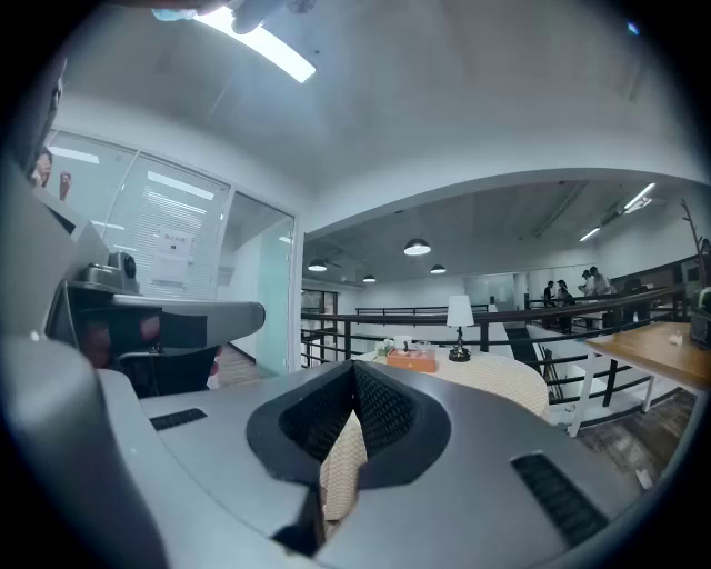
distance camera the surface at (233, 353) 291.5cm
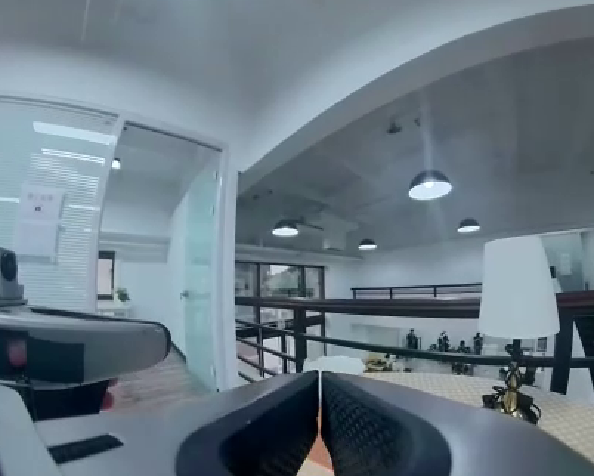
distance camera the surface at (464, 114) 226.0cm
